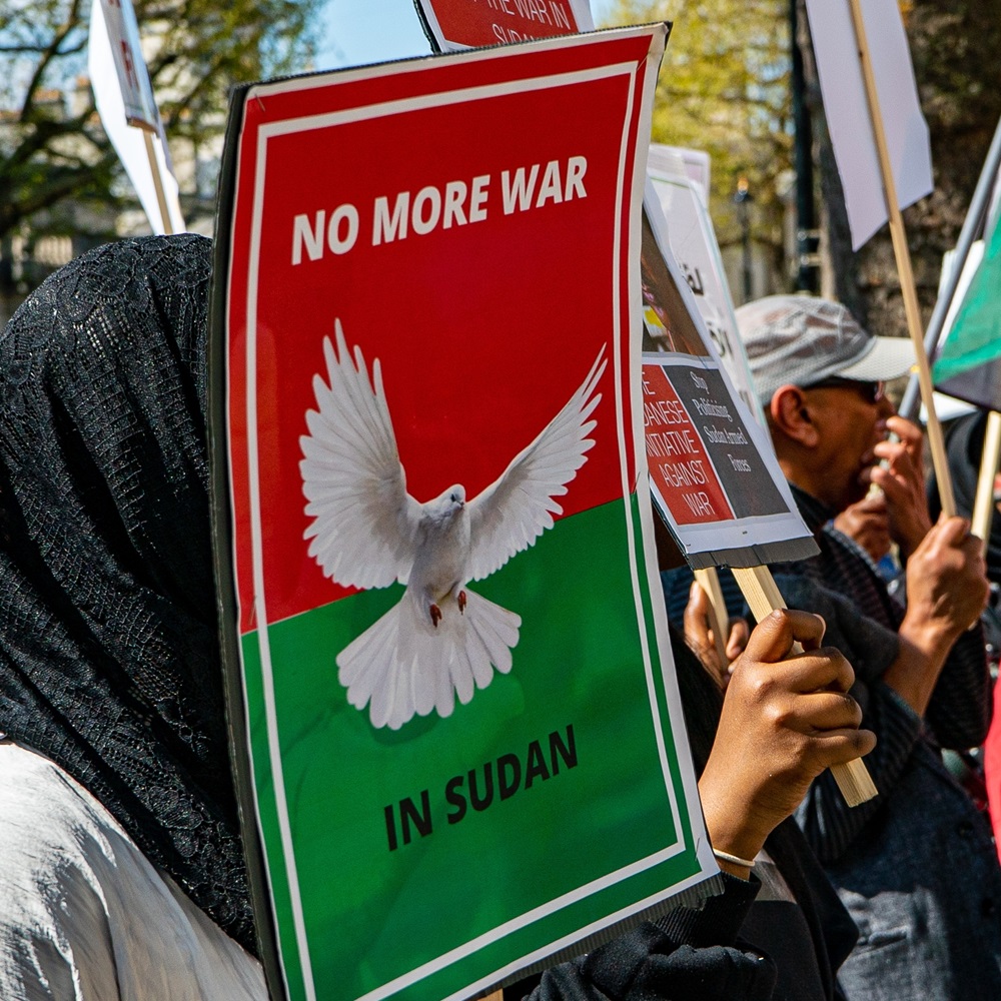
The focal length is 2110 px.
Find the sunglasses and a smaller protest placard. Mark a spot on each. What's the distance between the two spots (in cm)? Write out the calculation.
Sunglasses: at (855, 385), depth ≈ 306.8 cm
Smaller protest placard: at (706, 430), depth ≈ 164.9 cm
Offset in the image plane ≈ 37.2 cm
Depth offset = 306.8 - 164.9 = 141.9 cm
Distance = √(offset in the image plane² + depth offset²) = √(37.2² + 141.9²) = 146.7 cm
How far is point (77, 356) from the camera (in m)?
1.461
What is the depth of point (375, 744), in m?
1.273
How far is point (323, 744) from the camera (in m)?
1.247
